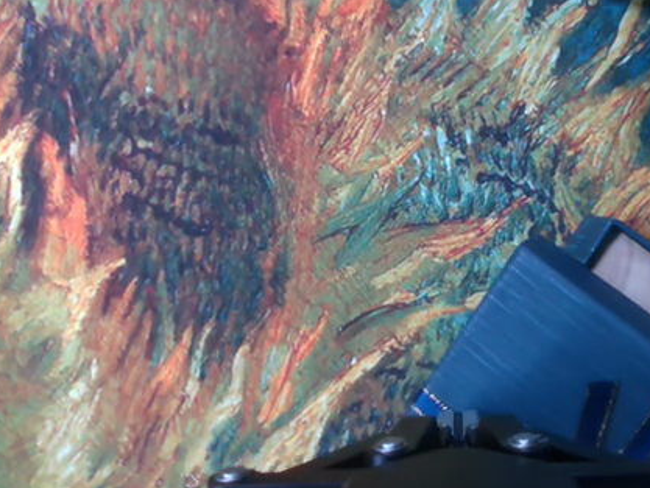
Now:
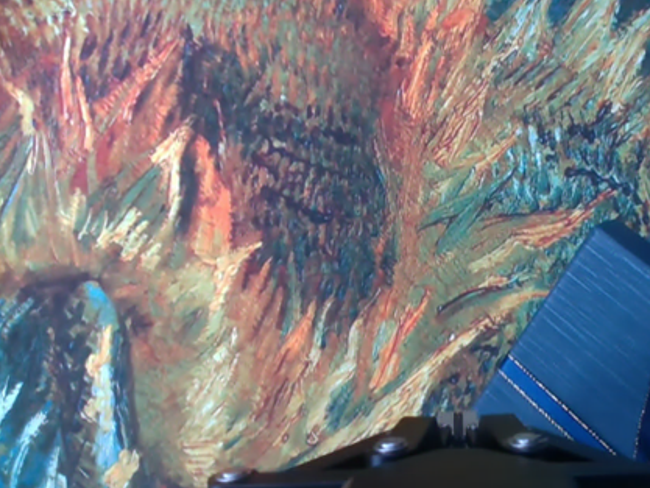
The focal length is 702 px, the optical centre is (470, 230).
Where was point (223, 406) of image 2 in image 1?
[84, 450]
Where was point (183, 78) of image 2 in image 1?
[23, 65]
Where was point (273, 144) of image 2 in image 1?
[137, 144]
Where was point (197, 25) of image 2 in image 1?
[40, 2]
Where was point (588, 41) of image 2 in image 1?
[500, 36]
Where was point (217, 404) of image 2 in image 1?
[76, 448]
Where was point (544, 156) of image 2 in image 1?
[454, 160]
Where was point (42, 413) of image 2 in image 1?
out of view
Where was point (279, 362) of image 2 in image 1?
[150, 397]
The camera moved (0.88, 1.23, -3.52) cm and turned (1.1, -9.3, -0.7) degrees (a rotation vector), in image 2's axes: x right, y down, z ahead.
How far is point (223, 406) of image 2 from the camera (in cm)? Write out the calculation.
In image 1: (84, 450)
Lens distortion: small
With the camera's turn undone = (84, 450) rotated by (-1.1, 9.3, 0.7) degrees = (217, 445)
Shift in y = 445 - 406 = 39 px
Pixels from centre = 445 - 230 = 215 px
Depth = (focal length * move down - pixels from centre * move ahead) / shift = (702 * 1.23 - 215 * (-3.52)) / 39 = (863.46 - (-756.8)) / 39 = 1620.26 / 39 = 41.5 cm
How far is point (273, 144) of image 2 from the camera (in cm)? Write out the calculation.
In image 1: (137, 144)
Lens distortion: small
With the camera's turn undone = (137, 144) rotated by (-1.1, 9.3, 0.7) degrees = (269, 159)
Shift in y = 159 - 144 = 15 px
Pixels from centre = 159 - 230 = -71 px
Depth = (focal length * move down - pixels from centre * move ahead) / shift = (702 * 1.23 - (-71) * (-3.52)) / 15 = (863.46 - 249.92) / 15 = 613.54 / 15 = 40.9 cm
